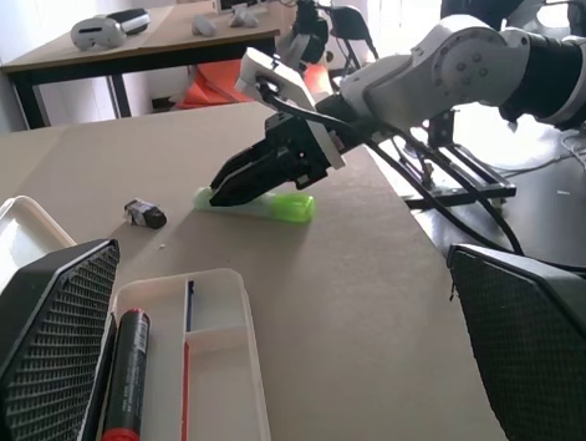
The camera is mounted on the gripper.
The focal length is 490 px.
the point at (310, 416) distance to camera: 24 cm
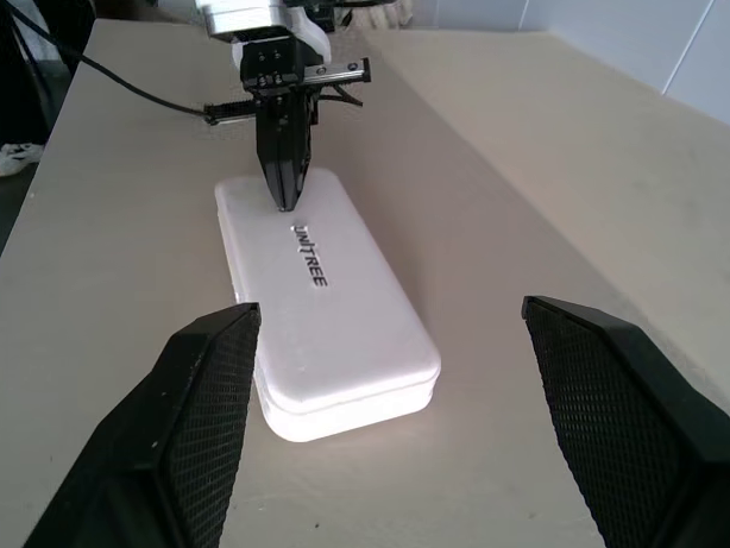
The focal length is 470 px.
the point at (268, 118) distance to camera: 30 cm
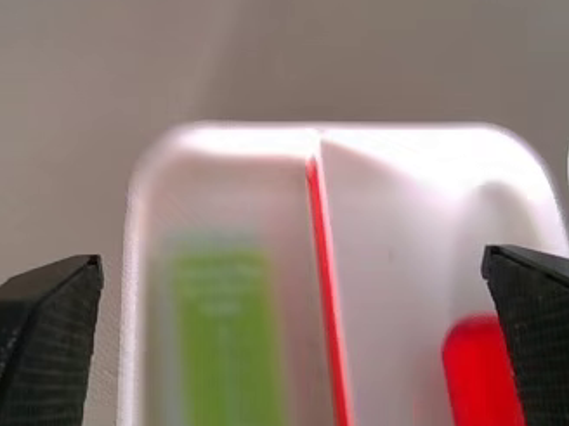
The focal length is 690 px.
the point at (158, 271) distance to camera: 16 cm
